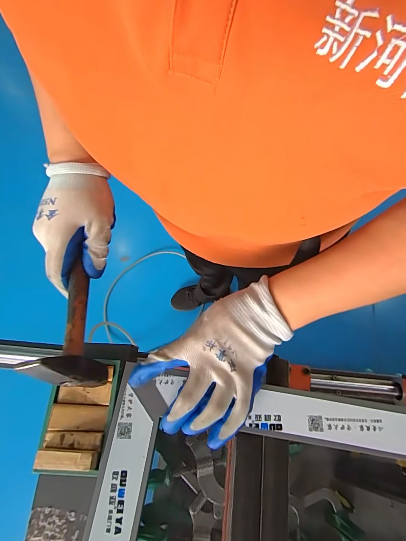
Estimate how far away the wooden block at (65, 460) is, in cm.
35.7
